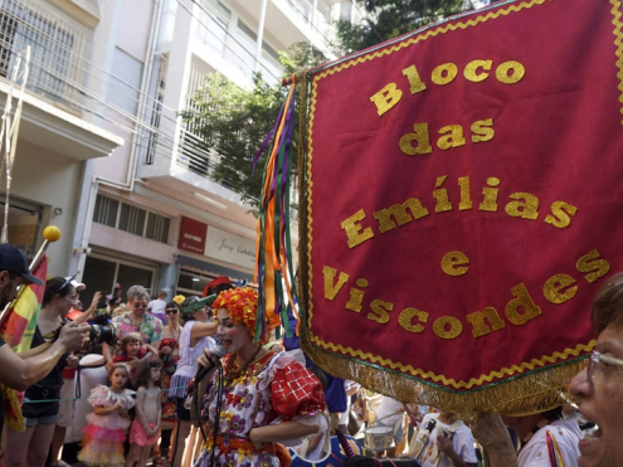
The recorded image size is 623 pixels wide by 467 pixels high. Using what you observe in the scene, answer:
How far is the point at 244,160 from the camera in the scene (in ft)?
43.6

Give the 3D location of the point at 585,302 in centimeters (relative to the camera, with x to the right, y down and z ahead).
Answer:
(83, 21, 177)

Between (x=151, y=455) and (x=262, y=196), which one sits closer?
(x=262, y=196)

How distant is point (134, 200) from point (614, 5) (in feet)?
45.2

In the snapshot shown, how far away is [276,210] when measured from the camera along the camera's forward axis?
254cm

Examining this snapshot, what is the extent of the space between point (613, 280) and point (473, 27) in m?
1.12

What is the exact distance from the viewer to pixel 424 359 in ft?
6.54

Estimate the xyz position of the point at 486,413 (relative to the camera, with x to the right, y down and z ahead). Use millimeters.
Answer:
(551, 567, 1816)

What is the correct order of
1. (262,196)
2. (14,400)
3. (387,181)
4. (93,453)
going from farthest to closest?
(93,453) > (14,400) > (262,196) > (387,181)

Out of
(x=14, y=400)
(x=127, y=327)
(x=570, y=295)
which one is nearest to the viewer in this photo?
(x=570, y=295)

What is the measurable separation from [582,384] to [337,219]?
1.17 meters

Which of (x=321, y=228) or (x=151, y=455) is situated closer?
(x=321, y=228)

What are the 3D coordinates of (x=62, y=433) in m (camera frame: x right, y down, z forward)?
(-2.82, 2.27, 6.50)

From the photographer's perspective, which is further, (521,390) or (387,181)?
(387,181)

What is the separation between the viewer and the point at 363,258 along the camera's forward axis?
2.16 meters

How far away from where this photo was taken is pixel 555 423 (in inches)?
98.4

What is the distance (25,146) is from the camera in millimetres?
11153

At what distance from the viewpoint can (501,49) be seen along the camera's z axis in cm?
201

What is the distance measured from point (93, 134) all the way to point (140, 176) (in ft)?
10.8

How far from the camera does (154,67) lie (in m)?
14.9

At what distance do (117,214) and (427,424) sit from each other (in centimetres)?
1169

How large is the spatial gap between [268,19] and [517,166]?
60.8ft

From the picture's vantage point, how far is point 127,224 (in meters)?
14.6
